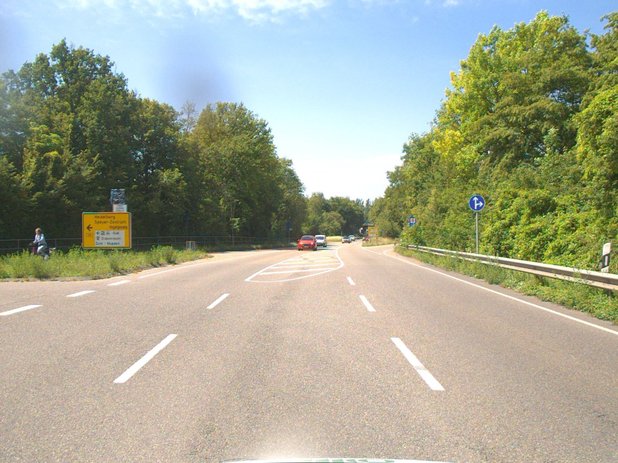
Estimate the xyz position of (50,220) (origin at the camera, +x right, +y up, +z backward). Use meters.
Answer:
(-16.88, 0.71, -40.83)

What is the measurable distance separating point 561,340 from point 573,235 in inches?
511

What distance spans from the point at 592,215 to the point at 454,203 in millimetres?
14043

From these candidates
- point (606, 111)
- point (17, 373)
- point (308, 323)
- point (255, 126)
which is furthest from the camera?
point (255, 126)

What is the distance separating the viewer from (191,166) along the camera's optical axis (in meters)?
59.1

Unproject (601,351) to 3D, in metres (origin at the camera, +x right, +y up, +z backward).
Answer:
(3.78, -1.48, -8.05)

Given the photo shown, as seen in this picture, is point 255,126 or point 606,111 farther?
point 255,126

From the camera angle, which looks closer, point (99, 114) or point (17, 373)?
point (17, 373)

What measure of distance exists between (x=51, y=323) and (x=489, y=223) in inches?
737

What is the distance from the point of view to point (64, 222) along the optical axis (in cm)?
4202

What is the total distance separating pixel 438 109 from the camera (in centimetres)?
4414

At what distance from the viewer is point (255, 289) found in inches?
623

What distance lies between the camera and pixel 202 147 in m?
64.6

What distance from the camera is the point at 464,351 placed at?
26.2ft

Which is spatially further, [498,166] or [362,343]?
[498,166]

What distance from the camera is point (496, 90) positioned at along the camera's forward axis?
32.4m

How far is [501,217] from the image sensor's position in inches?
967

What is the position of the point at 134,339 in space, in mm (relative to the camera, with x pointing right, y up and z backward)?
(-2362, -1395, -8445)

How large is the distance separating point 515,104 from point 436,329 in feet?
75.9

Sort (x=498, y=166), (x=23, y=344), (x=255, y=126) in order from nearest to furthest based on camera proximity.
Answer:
(x=23, y=344) → (x=498, y=166) → (x=255, y=126)

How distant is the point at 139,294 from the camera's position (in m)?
14.5

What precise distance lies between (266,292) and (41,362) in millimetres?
8577

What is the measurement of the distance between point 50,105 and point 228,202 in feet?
93.3
